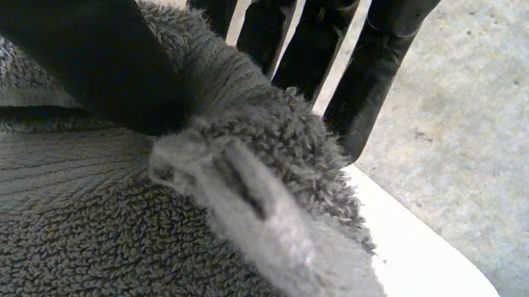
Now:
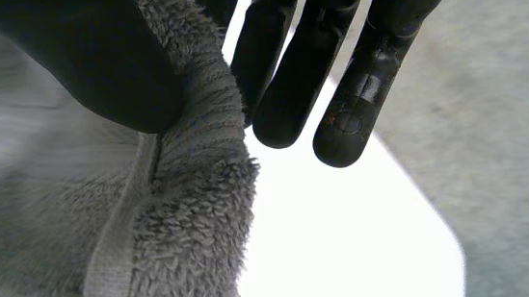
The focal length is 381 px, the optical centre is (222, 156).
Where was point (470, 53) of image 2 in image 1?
[438, 73]
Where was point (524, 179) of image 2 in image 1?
[526, 188]
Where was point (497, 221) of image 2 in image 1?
[513, 239]
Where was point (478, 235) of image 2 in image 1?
[498, 260]
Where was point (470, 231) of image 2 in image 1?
[488, 256]
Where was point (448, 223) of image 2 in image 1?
[462, 253]
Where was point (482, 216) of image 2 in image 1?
[495, 238]
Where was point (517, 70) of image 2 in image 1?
[487, 81]
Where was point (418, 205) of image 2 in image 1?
[431, 238]
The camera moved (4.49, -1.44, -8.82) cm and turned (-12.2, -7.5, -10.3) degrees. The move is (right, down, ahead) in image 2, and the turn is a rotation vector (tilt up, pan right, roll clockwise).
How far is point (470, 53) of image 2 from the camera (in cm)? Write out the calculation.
Match in image 1: (438, 73)
Lens distortion: small
With the camera's turn undone = (438, 73) rotated by (12.2, 7.5, 10.3) degrees = (549, 23)
Shift in x = 549 − 470 = 79 px
Pixels from centre = 549 − 222 = 327 px
Depth = (focal length × move right − pixels from centre × move ahead) ÷ shift = (381 × 4.49 − 327 × (-8.82)) ÷ 79 = (1710.69 − (-2884.14)) ÷ 79 = 4594.83 ÷ 79 = 58.2 cm
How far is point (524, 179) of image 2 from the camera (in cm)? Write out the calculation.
Match in image 1: (526, 188)
Lens distortion: too large to triangulate
Estimated depth ≈ 60.9 cm
